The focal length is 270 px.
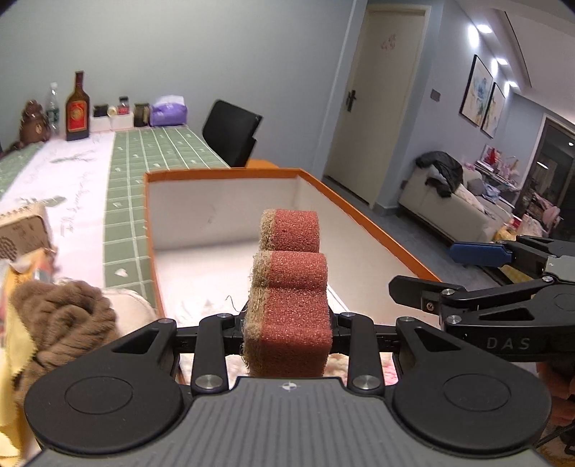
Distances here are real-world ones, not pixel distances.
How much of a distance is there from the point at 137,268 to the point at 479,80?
3490 millimetres

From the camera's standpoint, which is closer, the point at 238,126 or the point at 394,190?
the point at 238,126

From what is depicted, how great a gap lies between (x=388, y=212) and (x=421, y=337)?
257.7 cm

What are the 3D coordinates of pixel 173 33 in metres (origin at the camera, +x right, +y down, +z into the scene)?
(-0.462, -0.831, 0.766)

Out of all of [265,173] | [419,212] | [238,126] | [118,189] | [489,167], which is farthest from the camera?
[489,167]

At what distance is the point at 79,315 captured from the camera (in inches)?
6.19

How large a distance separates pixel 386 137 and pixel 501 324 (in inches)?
100.26

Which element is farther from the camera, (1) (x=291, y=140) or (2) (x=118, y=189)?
(1) (x=291, y=140)

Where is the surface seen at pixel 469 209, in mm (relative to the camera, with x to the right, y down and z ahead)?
(1517, -250, 1868)

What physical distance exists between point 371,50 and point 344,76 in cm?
142.3

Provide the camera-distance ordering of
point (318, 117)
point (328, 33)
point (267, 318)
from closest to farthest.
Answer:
point (267, 318)
point (328, 33)
point (318, 117)

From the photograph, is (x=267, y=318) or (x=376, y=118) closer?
(x=267, y=318)

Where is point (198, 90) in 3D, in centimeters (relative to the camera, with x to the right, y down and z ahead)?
(-38.7, -64.1, 98.4)

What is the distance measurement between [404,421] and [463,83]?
311.8 centimetres

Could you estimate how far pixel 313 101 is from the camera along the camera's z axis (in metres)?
1.326

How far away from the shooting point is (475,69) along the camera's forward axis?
1917 millimetres

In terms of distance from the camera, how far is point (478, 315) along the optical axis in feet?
0.313

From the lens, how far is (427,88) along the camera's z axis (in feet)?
5.911

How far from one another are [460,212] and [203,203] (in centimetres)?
226.2

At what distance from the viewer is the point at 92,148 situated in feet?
2.026

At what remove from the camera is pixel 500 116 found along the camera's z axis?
9.224ft

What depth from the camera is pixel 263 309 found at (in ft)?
0.322

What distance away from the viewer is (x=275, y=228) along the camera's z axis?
14.1 cm
